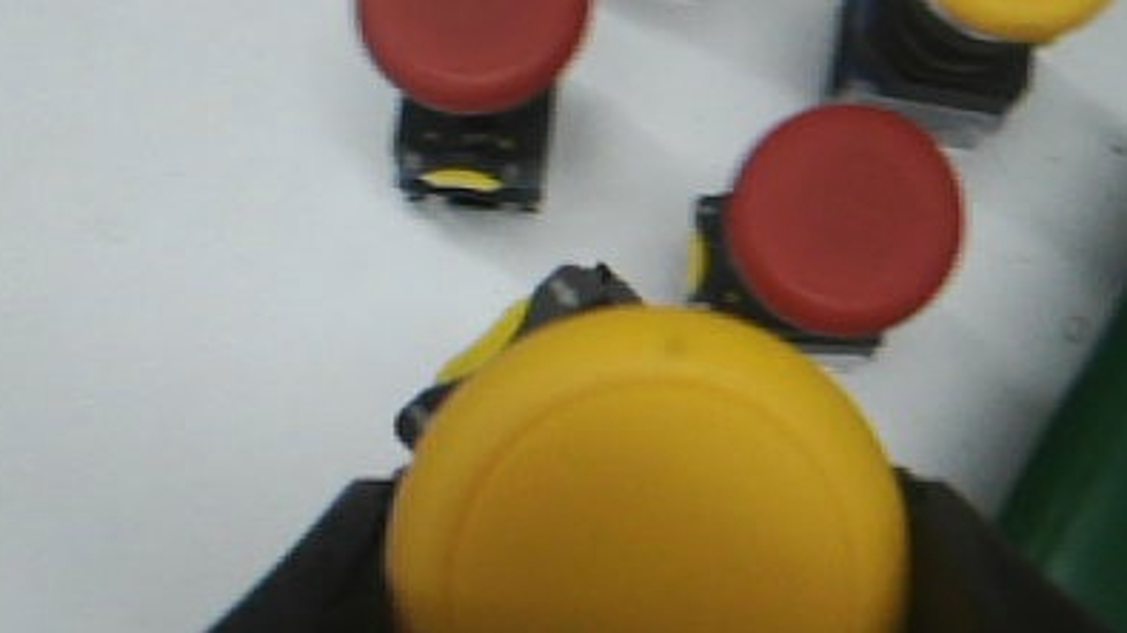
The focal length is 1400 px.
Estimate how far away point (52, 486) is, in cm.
27.4
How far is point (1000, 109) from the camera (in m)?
0.280
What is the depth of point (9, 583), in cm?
27.0
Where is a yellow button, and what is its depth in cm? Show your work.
Pixel: (651, 531)
Opposite edges: (389, 577), (905, 577)
Span in the image = 905 − 389 = 516 px
Physical span ≈ 4.0 cm
Depth = focal length × physical span ÷ span in the image = 1400 × 4.0 ÷ 516 = 10.9 cm
